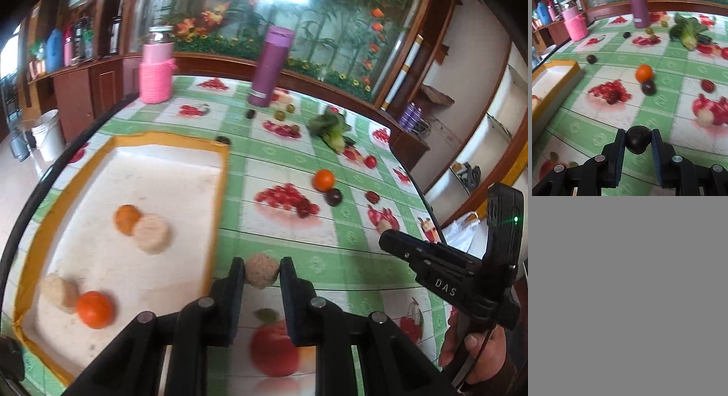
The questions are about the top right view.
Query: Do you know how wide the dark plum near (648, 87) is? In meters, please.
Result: I'd say 0.024 m.
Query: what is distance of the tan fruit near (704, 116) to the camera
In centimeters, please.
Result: Somewhere near 17.3 cm.
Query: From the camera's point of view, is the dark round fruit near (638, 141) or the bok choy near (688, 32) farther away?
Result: I'd go with the bok choy.
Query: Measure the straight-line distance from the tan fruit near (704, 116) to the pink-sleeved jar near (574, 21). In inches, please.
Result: Around 20.6 in, point to point.
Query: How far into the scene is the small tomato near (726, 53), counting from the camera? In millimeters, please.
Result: About 261 mm.
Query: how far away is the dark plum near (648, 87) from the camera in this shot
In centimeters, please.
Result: Its depth is about 22.3 cm.
